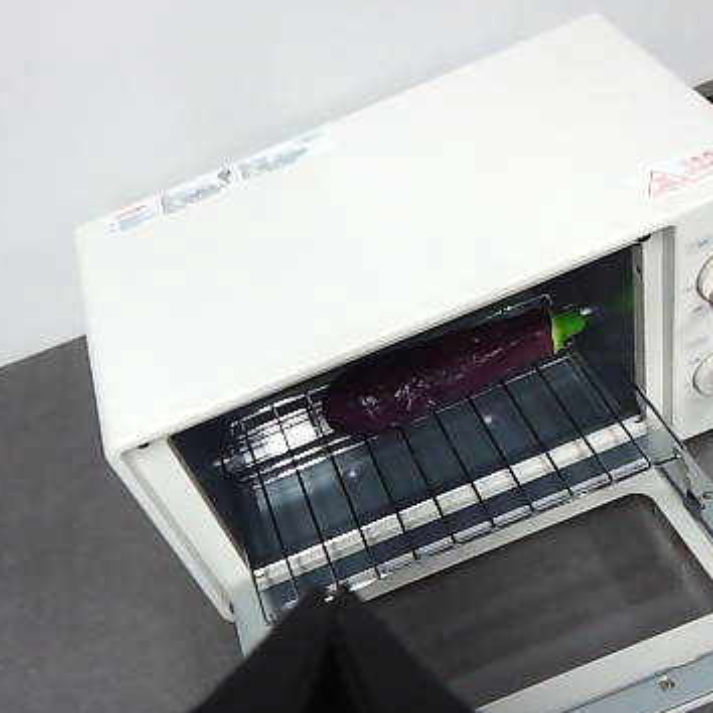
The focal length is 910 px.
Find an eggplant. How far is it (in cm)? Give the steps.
Pixel: (444, 375)
Opposite edges: (327, 418), (585, 316)
Apparent size = √((585 - 327)² + (418 - 316)²) = 277 px
Actual size ≈ 17.0 cm
Distance = focal length × actual size / apparent size = 910 × 17.0 / 277 = 55.8 cm
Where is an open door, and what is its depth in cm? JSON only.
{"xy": [577, 615], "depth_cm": 54.3}
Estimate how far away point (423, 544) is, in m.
0.56
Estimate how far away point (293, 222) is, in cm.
51.9
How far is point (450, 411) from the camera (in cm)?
61.8
